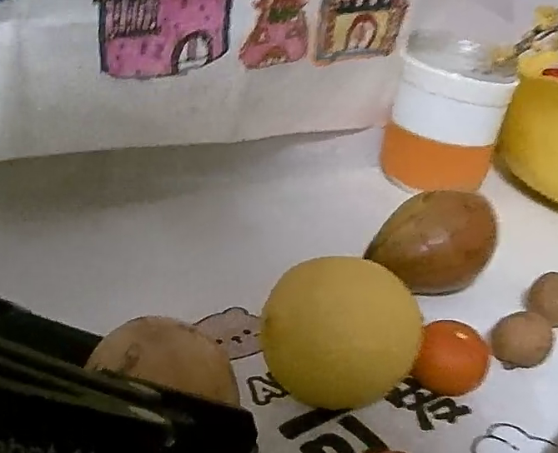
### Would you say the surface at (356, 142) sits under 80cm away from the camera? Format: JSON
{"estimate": true}

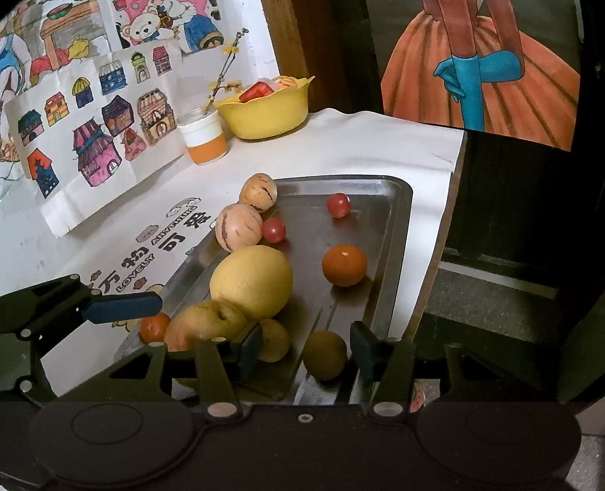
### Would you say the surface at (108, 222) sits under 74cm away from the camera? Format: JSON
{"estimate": true}

